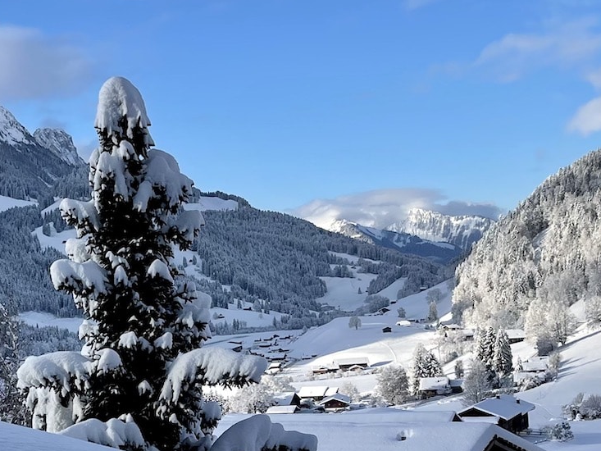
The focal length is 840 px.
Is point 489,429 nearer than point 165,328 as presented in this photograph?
No

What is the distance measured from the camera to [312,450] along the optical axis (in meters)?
13.1

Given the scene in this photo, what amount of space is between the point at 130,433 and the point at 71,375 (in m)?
1.59

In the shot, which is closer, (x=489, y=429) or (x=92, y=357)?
(x=92, y=357)

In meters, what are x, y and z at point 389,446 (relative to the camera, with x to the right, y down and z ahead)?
(1.84, 4.69, 17.84)

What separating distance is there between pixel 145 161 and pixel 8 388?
81.4 feet

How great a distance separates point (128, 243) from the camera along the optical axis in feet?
44.3

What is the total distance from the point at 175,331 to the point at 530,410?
71.7m

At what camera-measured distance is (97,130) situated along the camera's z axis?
44.9 ft

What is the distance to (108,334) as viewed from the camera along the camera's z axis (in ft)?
44.6

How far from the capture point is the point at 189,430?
13280mm

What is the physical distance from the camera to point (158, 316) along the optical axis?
13.5 metres

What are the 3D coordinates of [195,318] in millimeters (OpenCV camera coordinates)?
(-1770, 1546, 13774)

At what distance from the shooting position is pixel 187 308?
1384 centimetres

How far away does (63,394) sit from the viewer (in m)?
13.0

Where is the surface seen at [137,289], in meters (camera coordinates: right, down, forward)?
(-2.70, 1.04, 13.53)

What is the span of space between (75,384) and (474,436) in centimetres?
868

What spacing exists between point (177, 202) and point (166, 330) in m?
2.10

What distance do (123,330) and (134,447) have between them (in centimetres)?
213

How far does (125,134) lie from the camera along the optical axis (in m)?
13.6
